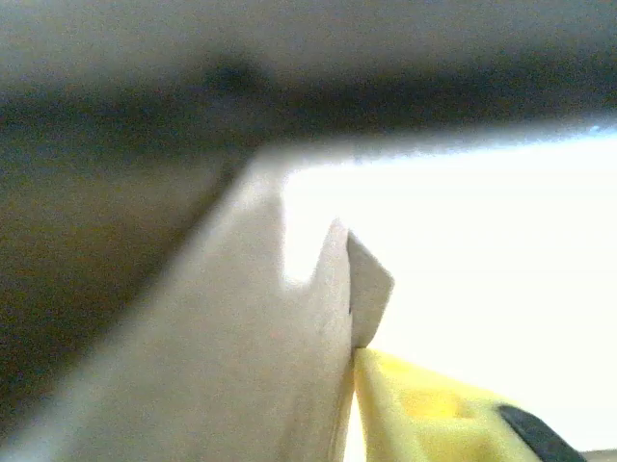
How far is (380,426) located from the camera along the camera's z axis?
64 millimetres

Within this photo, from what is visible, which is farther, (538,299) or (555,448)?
(538,299)

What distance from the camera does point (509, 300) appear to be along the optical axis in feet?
0.453

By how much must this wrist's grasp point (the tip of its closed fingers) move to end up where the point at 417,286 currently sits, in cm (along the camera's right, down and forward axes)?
(3.8, -1.4, 4.8)

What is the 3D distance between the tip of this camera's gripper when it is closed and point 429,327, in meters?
0.064

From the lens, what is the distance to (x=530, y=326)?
136mm

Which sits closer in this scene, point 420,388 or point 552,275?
point 420,388

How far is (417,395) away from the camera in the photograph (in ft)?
0.233

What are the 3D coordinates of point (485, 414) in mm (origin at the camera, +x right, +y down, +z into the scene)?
(29, 30, 61)

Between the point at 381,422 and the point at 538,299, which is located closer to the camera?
the point at 381,422

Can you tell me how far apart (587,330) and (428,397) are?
3.97 inches

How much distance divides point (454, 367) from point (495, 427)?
0.088 meters

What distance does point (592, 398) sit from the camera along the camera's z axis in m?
0.134

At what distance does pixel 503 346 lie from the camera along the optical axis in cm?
13.7

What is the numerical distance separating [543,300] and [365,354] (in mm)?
86

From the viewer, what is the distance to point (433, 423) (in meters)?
0.060

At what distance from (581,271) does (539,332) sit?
0.028 metres

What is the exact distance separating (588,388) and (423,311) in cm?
6.4

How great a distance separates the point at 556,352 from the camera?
13.5cm

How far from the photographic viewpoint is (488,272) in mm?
141

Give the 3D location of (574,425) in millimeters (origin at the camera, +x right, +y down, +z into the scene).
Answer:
(95, 70, 134)

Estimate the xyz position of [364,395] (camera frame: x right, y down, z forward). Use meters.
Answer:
(0.011, 0.035, 0.080)

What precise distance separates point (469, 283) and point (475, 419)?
0.088 m

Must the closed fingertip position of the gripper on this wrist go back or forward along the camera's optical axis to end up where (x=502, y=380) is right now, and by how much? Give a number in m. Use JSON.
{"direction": "forward", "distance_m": 0.044}
